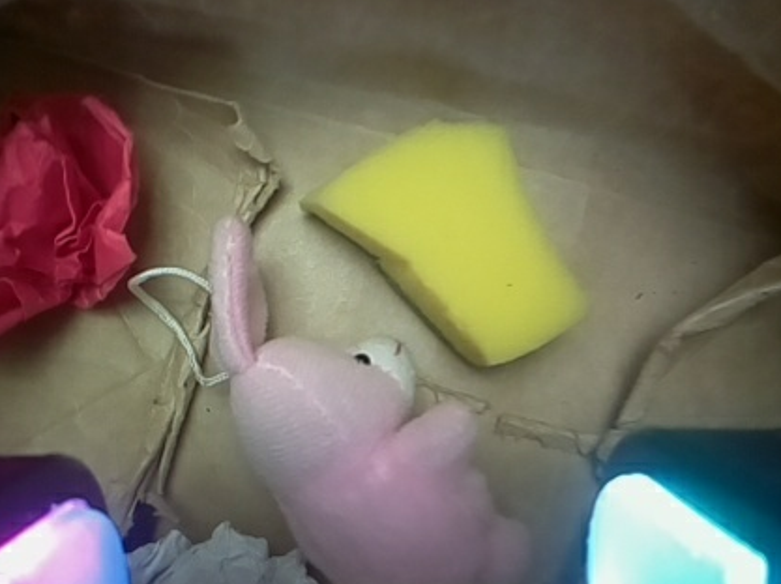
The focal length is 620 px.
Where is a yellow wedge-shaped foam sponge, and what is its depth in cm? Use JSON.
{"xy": [433, 203], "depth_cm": 13.4}
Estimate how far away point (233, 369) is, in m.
0.125
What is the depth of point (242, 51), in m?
0.163
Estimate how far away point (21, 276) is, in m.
0.131
